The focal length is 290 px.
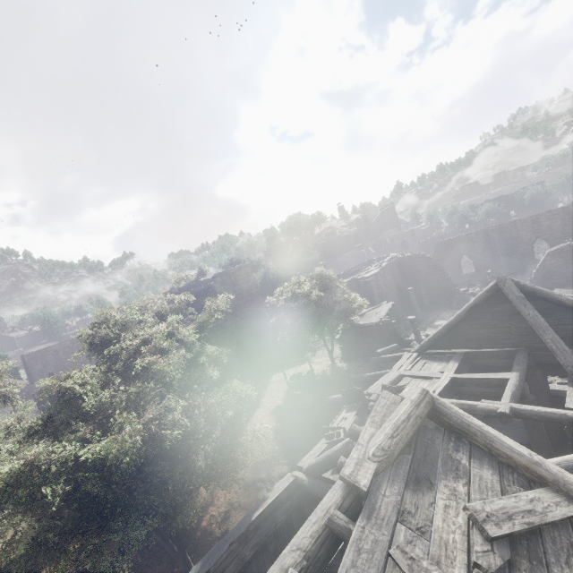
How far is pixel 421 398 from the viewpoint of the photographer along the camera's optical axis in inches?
201

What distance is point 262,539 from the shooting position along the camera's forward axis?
7613 millimetres

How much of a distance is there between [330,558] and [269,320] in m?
24.1

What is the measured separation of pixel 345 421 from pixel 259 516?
4242mm

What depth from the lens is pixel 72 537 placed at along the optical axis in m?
7.48

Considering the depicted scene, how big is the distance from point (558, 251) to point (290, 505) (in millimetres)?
34498

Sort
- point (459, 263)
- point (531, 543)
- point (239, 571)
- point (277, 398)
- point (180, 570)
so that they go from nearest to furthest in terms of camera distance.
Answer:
point (531, 543) → point (239, 571) → point (180, 570) → point (277, 398) → point (459, 263)

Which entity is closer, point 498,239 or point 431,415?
point 431,415

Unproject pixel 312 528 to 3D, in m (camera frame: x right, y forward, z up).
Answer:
(0.31, 3.46, -2.93)

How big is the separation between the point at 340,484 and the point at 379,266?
33.0 meters

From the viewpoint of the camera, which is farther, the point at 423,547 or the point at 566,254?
the point at 566,254

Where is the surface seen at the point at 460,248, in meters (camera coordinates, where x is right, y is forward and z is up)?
(25.32, 41.66, 5.53)

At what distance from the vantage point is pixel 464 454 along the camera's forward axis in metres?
4.62

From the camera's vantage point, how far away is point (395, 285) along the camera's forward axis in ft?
119

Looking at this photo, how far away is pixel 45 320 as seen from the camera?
206 feet

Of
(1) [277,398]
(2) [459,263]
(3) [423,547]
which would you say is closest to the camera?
(3) [423,547]

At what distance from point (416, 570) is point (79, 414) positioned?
9.49 metres

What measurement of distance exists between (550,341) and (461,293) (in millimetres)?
27299

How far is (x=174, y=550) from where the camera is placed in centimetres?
930

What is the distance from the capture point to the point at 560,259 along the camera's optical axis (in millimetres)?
28156

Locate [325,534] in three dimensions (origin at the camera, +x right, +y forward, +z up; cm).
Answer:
(46, 341, -296)

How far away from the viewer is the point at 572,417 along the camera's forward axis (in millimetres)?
7766

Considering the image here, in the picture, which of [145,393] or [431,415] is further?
[145,393]
